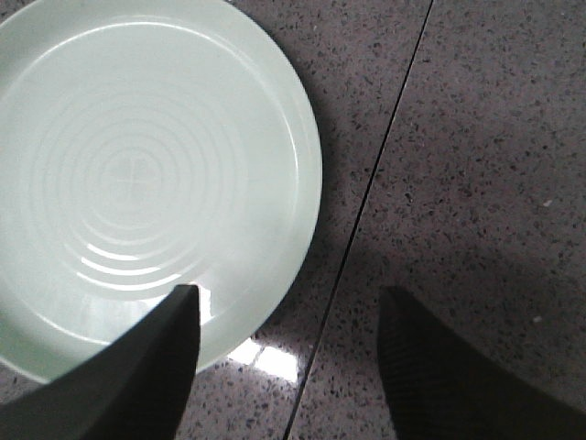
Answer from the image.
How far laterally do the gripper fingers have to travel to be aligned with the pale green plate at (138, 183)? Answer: Left by 8 cm
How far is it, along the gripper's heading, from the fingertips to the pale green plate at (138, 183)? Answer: 12 cm
